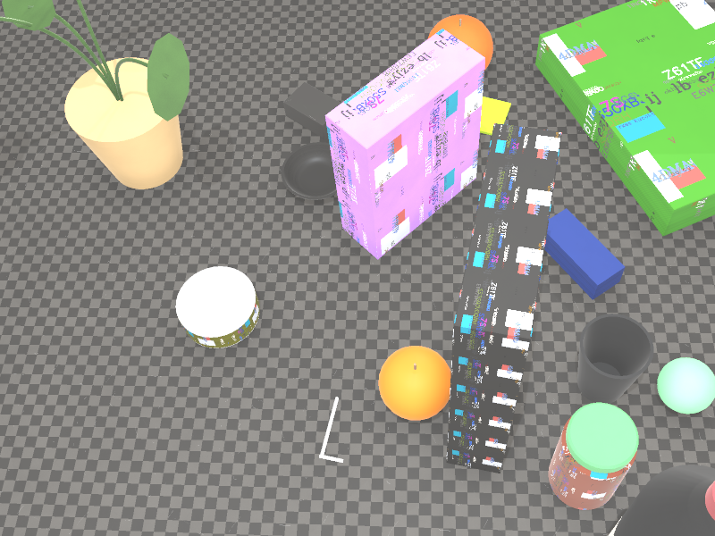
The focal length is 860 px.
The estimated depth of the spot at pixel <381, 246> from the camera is 941 millimetres.
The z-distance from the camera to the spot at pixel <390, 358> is 836 millimetres.
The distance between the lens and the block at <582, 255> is 906 millimetres.
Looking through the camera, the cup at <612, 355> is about 857 millimetres away.
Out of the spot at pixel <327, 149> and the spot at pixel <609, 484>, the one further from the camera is the spot at pixel <327, 149>.
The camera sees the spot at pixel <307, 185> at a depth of 1012 millimetres.
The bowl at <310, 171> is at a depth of 1022 millimetres.
